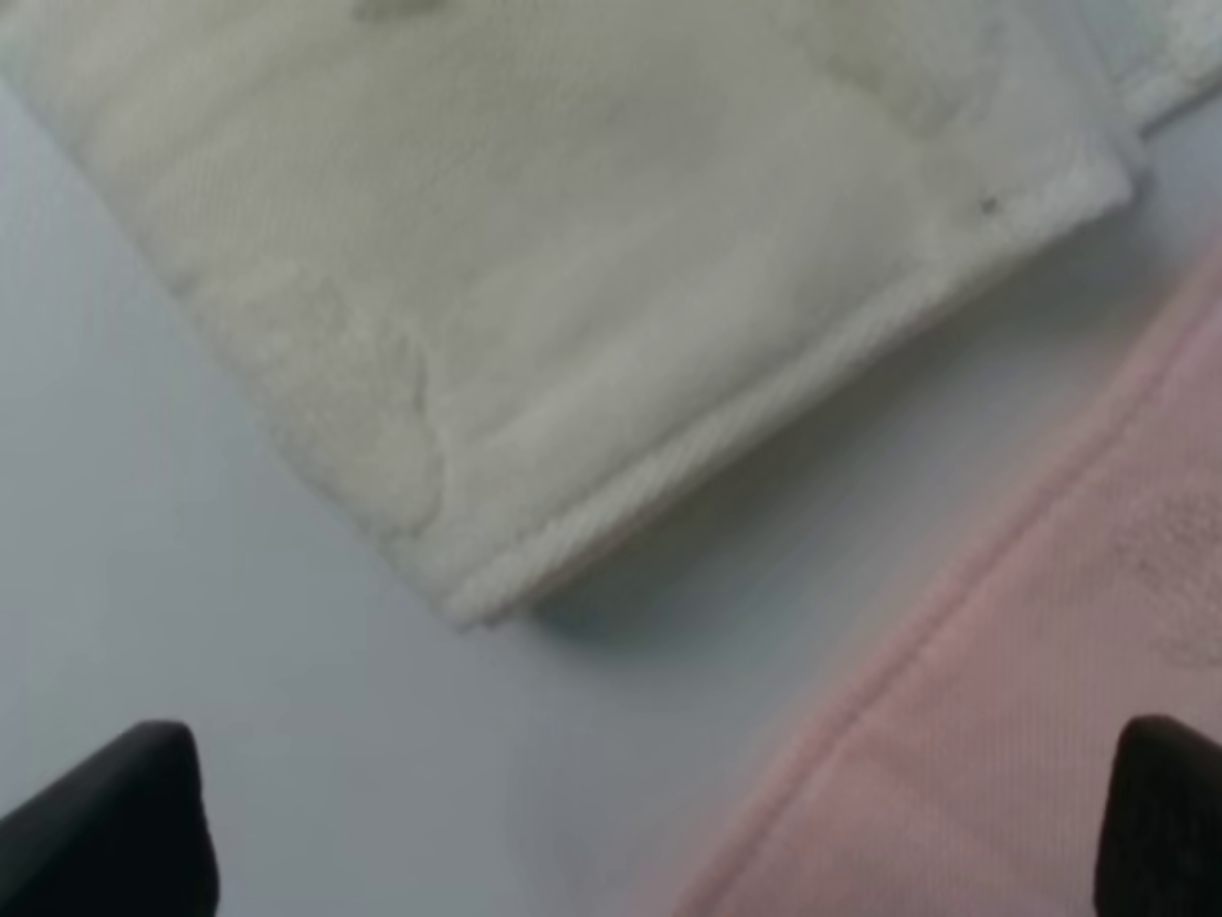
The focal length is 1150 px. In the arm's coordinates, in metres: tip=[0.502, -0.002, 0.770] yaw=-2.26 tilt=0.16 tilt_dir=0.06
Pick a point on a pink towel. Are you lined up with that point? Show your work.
Pink towel: pixel (944, 793)
Where the gripper would land: (675, 590)
Gap right in the picture ≈ 0.039 m
Gap up in the picture ≈ -0.028 m
Picture right, in the arm's axes = (cos(yaw), sin(yaw)) = (cos(-2.26), sin(-2.26)) = (-0.636, -0.772)
Picture up, in the arm's axes = (-sin(yaw), cos(yaw)) = (0.772, -0.636)
Move = gap right × picture right + gap up × picture up = 0.039 × (-0.636, -0.772) + (-0.028) × (0.772, -0.636) = (-0.046, -0.012) m
Target = tip + move = (0.502, -0.002) + (-0.046, -0.012) = (0.456, -0.014) m
Length of the move = √((-0.046)² + (-0.012)²) = 0.048 m
Lined up (within 0.02 m)? 0.048 ≥ 0.02, so no
